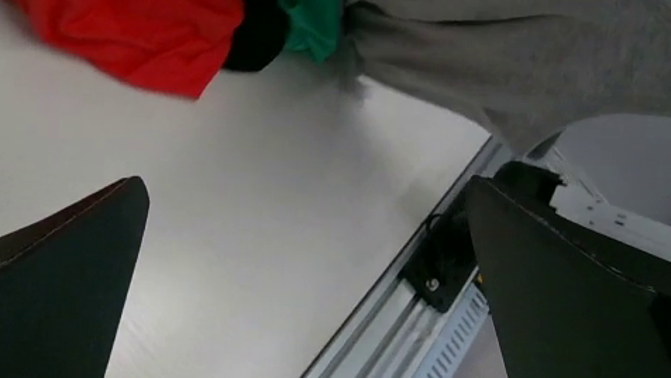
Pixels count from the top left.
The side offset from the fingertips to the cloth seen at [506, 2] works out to 17.0 cm right.
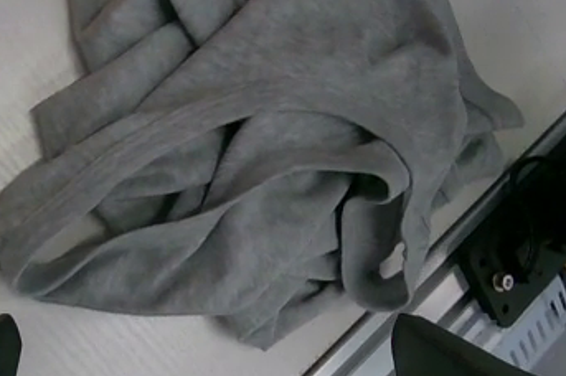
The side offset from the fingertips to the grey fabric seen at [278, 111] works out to 3.3 cm right.
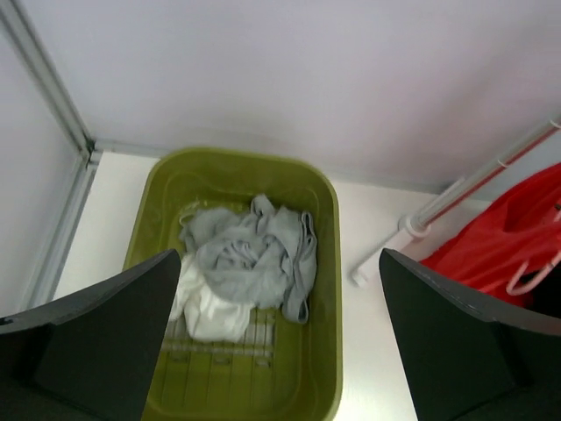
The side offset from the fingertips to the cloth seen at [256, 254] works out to 3.9 cm left.
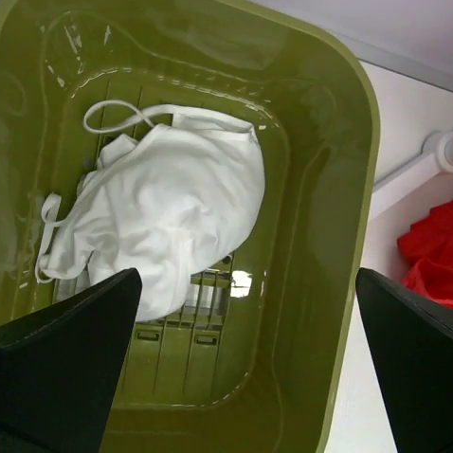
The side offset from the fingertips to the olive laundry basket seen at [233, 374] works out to 1.9 cm left.
